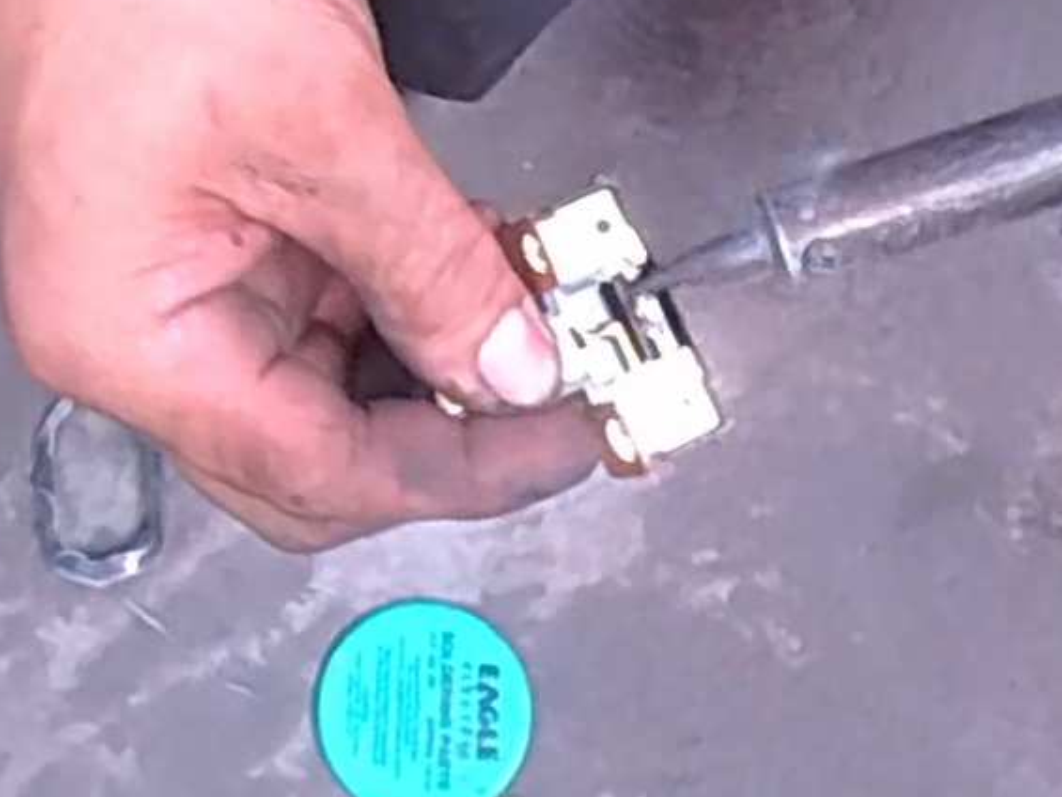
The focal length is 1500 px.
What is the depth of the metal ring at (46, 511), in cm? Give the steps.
Edge pixels: (74, 403), (74, 583)
True size ≈ 5.8 cm
Size in pixels = 583 − 403 = 180 px
Depth = focal length × true size / size in pixels = 1500 × 5.8 / 180 = 48.3 cm
